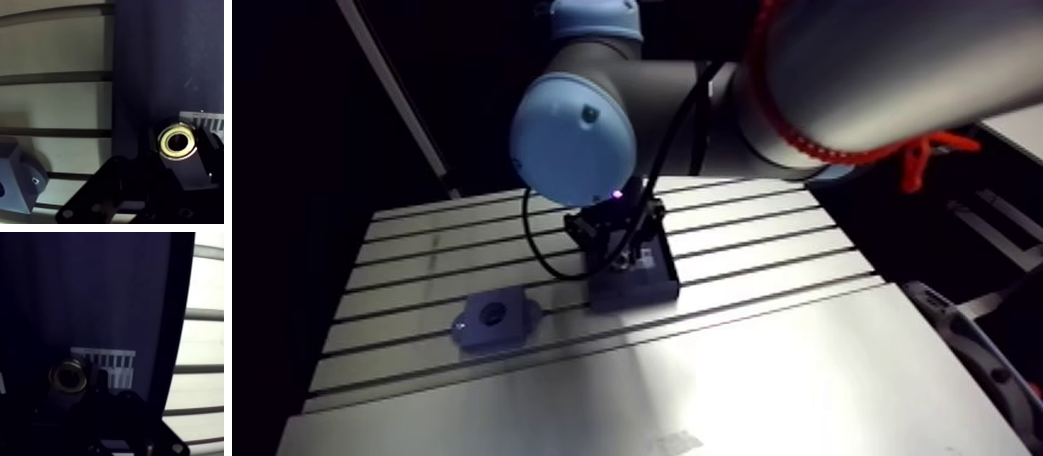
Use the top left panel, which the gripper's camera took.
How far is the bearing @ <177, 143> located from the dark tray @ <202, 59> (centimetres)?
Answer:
6.8 centimetres
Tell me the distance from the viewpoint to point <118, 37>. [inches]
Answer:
6.0 inches
